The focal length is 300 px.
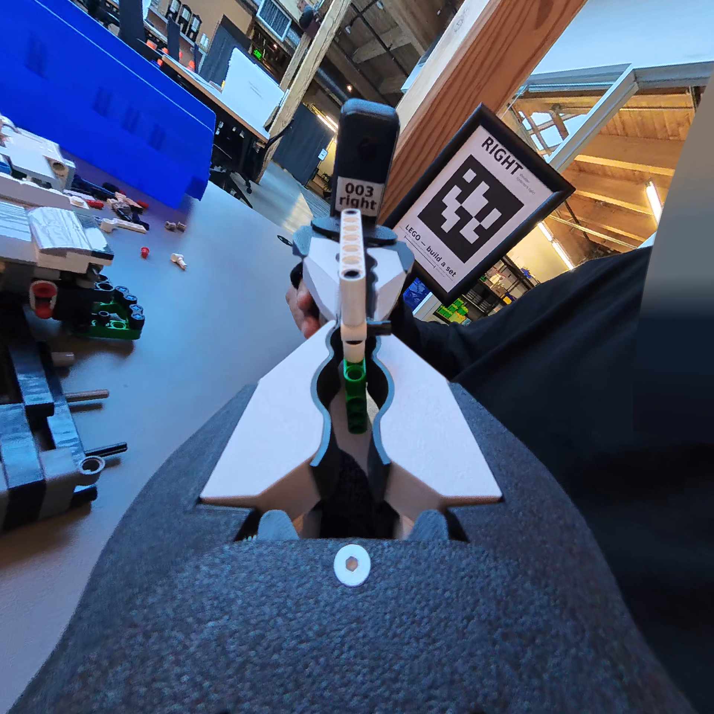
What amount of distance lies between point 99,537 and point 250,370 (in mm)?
138

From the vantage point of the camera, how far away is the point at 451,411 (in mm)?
86

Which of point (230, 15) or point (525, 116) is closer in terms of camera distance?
point (525, 116)

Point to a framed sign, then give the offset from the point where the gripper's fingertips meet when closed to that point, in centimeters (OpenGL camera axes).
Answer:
[475, 208], offset (24.6, 29.4, -47.1)

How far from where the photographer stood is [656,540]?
19.4 centimetres

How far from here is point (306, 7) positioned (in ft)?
15.903

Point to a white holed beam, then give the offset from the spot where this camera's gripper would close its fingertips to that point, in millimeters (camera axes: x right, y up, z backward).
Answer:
[352, 270], offset (-1, 12, 61)

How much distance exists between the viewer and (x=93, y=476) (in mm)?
108

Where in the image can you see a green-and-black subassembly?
[116,313]

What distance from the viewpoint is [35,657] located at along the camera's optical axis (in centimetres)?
8.7

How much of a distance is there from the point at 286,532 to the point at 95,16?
6.212 meters

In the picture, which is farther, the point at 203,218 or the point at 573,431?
the point at 203,218

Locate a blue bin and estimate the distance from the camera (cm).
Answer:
[96, 96], 28.4 cm

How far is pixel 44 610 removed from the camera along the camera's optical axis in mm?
94

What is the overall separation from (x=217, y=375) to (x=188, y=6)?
7.737 meters

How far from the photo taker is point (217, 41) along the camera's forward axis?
4.706 metres

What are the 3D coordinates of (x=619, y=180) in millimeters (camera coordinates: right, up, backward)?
(3972, 2673, -4529)

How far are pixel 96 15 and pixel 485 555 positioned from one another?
6219 millimetres

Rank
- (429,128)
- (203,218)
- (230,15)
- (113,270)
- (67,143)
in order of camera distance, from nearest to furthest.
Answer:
(113,270), (67,143), (203,218), (429,128), (230,15)

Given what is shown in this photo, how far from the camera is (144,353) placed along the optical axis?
7.38 inches

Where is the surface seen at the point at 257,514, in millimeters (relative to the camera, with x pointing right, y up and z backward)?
(-21, -33, -62)

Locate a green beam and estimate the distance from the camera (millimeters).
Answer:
(355, 398), 115 millimeters
